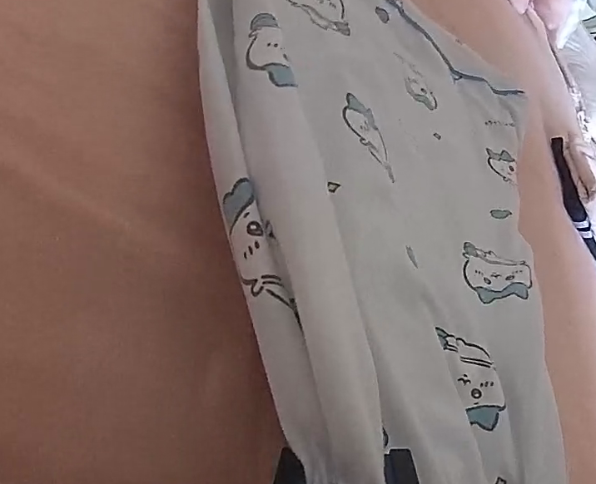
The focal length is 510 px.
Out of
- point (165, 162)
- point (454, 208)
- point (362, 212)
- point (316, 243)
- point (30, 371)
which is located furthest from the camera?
point (454, 208)

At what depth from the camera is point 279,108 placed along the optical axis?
0.14 meters

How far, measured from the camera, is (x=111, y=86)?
14.1 centimetres

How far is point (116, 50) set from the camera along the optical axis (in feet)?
0.48

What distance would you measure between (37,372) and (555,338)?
340mm

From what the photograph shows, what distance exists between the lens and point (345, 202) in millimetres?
165

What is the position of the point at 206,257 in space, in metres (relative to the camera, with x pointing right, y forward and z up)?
(-0.026, 0.145, -0.004)

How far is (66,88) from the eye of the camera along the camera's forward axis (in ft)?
0.42

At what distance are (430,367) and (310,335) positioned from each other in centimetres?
5.9

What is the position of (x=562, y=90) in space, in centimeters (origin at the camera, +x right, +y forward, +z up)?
(45.0, 78.5, 28.4)

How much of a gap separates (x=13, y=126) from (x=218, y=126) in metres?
0.05

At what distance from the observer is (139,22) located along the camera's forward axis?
0.521 ft

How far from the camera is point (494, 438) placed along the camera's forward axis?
0.16 m

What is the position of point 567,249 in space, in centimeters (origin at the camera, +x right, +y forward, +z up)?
(25.5, 44.1, 0.1)

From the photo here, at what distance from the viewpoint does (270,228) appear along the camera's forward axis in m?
0.13

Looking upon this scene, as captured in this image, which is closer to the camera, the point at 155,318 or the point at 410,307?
the point at 155,318

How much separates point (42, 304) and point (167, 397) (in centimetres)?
3.9

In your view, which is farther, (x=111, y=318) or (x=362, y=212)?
(x=362, y=212)

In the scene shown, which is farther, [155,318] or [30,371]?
[155,318]

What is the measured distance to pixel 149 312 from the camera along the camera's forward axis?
125mm

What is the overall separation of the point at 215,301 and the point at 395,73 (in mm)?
149

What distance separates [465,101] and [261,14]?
17.1cm

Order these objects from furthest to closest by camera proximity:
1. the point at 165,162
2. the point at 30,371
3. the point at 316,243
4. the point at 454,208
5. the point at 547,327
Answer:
the point at 547,327, the point at 454,208, the point at 165,162, the point at 316,243, the point at 30,371
